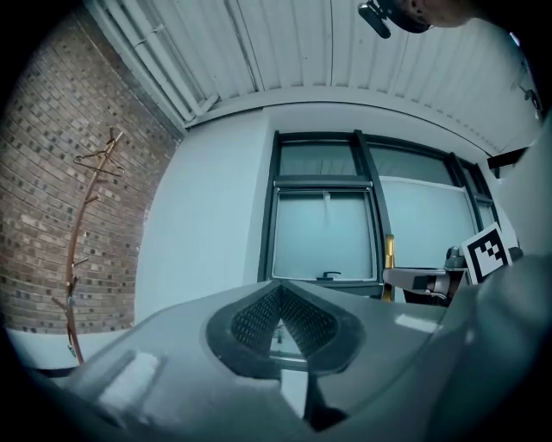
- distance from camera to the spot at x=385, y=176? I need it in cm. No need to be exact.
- ~100 cm.
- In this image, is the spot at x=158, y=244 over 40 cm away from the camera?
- Yes.
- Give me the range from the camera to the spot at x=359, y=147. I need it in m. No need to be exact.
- ~1.08 m.
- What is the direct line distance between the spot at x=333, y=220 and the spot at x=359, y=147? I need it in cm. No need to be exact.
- ~83 cm.
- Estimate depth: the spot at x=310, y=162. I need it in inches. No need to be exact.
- ~50 in.
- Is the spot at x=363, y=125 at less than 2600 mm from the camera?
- Yes.
